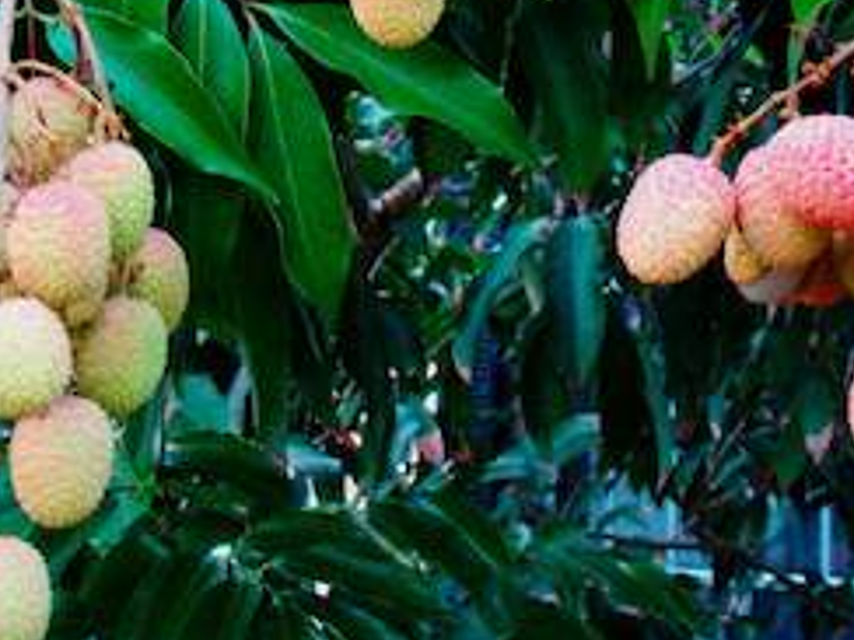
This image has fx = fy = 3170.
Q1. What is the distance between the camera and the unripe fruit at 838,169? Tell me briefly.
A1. Looks like 75.7 cm.

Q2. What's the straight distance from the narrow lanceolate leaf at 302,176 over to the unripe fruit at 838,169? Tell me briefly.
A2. 23.7 cm or so.

